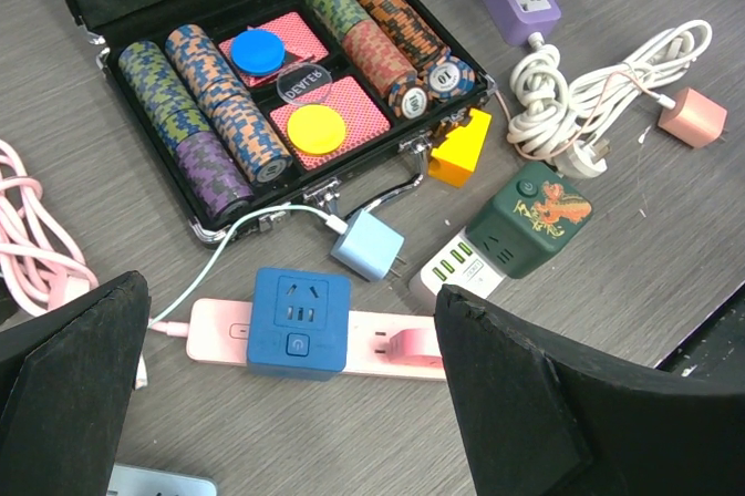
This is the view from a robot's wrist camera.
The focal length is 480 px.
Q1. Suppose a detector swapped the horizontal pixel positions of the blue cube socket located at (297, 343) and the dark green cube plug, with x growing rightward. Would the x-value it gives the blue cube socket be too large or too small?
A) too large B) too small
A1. A

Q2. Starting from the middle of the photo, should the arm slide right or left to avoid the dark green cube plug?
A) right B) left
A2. B

